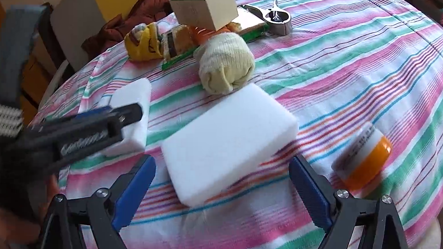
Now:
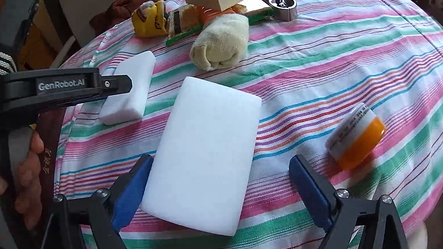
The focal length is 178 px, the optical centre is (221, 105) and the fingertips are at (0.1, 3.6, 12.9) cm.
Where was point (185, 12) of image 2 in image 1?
[178, 33]
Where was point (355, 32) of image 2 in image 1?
[351, 40]
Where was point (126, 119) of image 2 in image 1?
[128, 150]
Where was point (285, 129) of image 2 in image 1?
[293, 151]
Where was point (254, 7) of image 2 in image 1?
[249, 24]
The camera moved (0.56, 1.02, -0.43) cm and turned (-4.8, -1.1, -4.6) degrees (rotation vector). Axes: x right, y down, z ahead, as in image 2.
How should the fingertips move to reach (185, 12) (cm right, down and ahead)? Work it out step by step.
In image 1: (178, 33)
Lens distortion: too large to triangulate
Depth ≈ 26.1 cm
Right of the camera ≈ -6.1 cm
Down from the camera ≈ -15.3 cm
From the fingertips = (right, down, depth) - fingertips = (-6.1, -15.3, 26.1) - (0.1, 3.6, 12.9) = (-6.2, -18.9, 13.2) cm
Between the fingers? no
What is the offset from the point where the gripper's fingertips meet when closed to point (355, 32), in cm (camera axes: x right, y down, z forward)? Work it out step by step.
In image 1: (351, 40)
Lens distortion: too large to triangulate
Depth ≈ 17.5 cm
Right of the camera ≈ 18.1 cm
Down from the camera ≈ -9.9 cm
From the fingertips = (right, down, depth) - fingertips = (18.1, -9.9, 17.5) - (0.1, 3.6, 12.9) = (18.0, -13.5, 4.6) cm
Between the fingers? no
